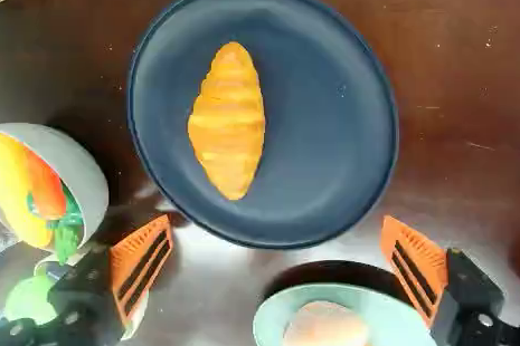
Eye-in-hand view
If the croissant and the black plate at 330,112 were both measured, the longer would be the black plate.
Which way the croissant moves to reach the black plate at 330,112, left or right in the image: right.
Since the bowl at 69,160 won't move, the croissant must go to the left in the image to meet it.
